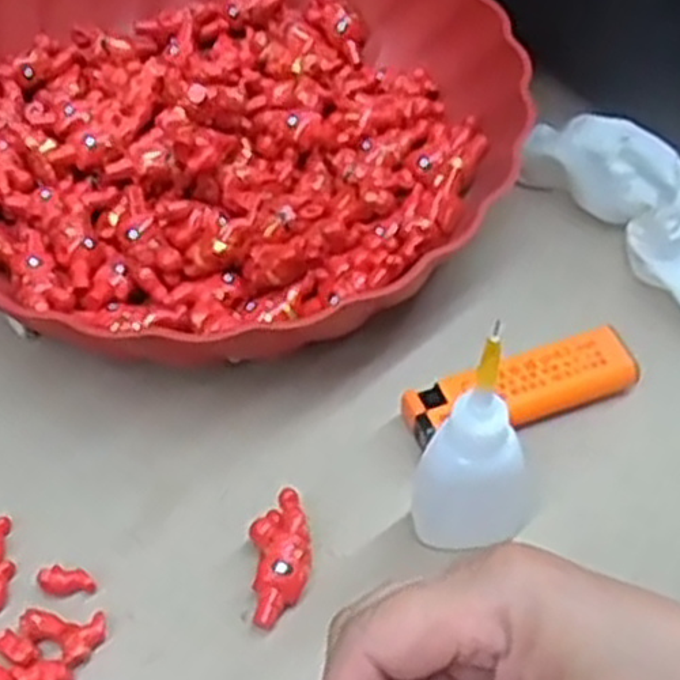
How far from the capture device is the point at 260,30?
0.492m

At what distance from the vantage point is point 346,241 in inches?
15.64

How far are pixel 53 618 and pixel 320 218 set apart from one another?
17.9cm

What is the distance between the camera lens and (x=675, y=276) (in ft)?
1.294

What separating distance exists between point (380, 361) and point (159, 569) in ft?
0.358

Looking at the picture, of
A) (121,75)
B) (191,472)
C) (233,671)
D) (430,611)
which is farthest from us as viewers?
(121,75)

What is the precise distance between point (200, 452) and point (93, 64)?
215mm

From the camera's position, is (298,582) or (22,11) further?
(22,11)

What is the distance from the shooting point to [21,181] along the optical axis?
0.414 m

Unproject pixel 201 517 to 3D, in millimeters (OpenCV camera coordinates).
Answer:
(-46, 59, 343)

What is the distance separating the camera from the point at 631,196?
0.415 metres

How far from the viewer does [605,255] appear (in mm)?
424

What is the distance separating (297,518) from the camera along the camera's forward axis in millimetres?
330

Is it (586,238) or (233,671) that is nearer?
(233,671)

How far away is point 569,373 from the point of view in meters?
0.365

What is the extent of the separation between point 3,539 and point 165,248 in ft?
0.400

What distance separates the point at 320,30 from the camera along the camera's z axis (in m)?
0.484

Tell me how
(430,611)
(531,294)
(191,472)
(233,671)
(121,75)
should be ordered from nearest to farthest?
1. (430,611)
2. (233,671)
3. (191,472)
4. (531,294)
5. (121,75)

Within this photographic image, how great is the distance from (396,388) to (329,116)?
12.9cm

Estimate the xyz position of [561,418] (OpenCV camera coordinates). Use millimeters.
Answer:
(76, 27, 363)

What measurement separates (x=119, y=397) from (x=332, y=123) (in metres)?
0.148

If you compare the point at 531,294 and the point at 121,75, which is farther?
the point at 121,75

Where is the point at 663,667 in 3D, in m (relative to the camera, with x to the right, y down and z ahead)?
(0.072, 0.073, 0.234)
